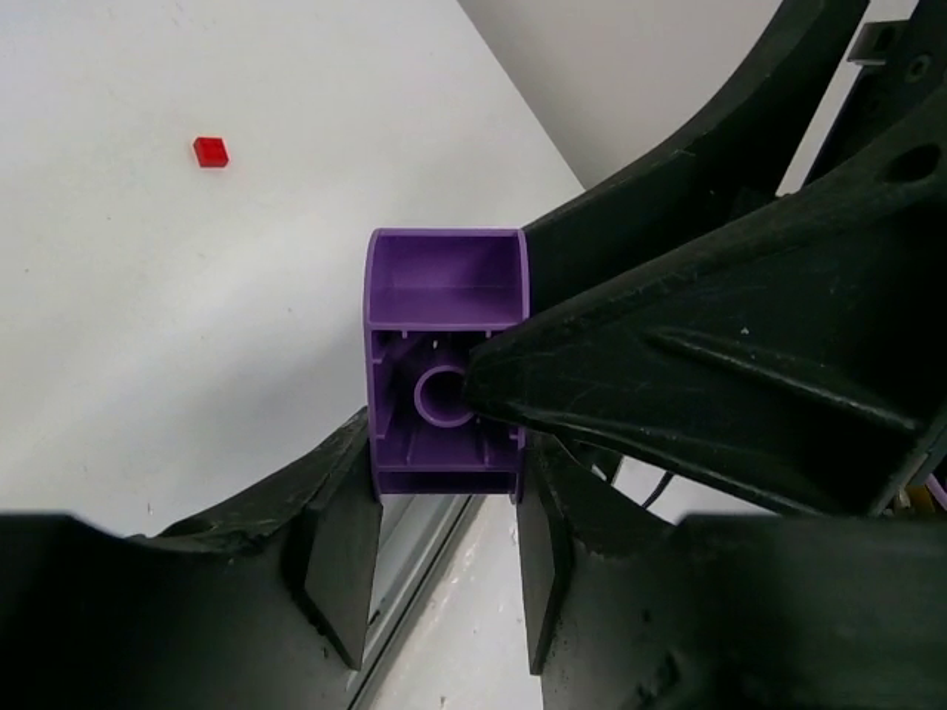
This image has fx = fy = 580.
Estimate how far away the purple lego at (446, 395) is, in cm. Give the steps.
Real size ≈ 5.8 cm
Edges: (446, 230), (446, 491)
Size in the image = 491 − 230 = 261 px
Distance = focal length × real size ÷ size in the image = 580 × 5.8 ÷ 261 = 12.9 cm
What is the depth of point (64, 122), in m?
0.320
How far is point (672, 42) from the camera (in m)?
0.574
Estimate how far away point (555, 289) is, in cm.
15.4
